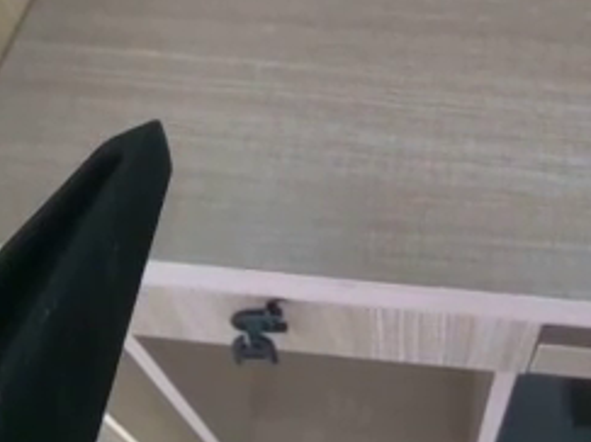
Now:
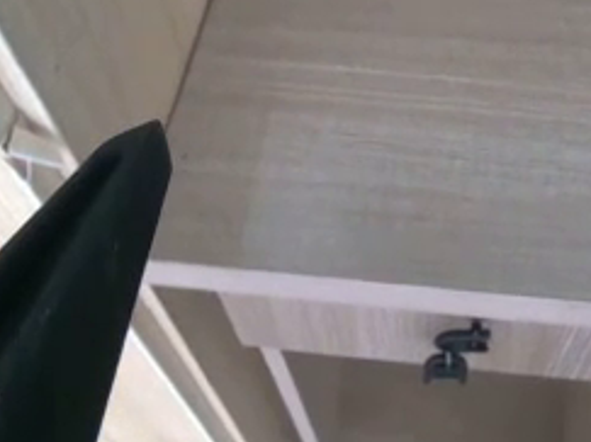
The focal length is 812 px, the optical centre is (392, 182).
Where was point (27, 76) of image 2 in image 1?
out of view
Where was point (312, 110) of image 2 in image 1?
[120, 95]
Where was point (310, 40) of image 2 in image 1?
[128, 26]
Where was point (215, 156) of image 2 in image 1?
[17, 140]
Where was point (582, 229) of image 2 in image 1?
[366, 209]
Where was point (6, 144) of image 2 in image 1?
out of view
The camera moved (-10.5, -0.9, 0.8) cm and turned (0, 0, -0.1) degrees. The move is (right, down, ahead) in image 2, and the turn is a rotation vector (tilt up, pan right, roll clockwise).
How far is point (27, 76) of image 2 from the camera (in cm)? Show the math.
Match in image 1: out of view, so can't triangulate
Depth by eye: about 28.3 cm
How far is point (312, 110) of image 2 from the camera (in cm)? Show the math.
Match in image 1: (120, 95)
Lens distortion: small
Without the rotation = (120, 95) rotated by (0, 0, 0.1) degrees = (120, 95)
Shift in x = 120 - 312 = -192 px
Pixels from centre = 120 - 392 = -272 px
Depth = (focal length * move right - pixels from centre * move ahead) / shift = (812 * (-10.5) - (-272) * 0.8) / (-192) = (-8526 - (-217.6)) / (-192) = -8308.4 / (-192) = 43.3 cm
